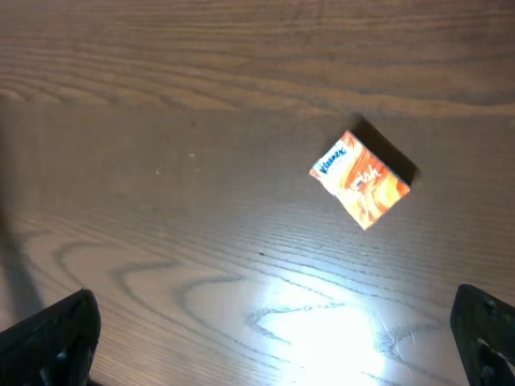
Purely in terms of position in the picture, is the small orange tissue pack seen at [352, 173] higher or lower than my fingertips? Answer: higher
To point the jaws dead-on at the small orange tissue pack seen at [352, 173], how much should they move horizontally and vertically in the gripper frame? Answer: right: 7 cm, down: 4 cm
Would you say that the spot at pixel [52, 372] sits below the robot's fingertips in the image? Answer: yes
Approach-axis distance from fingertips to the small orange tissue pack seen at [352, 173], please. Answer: 20 cm
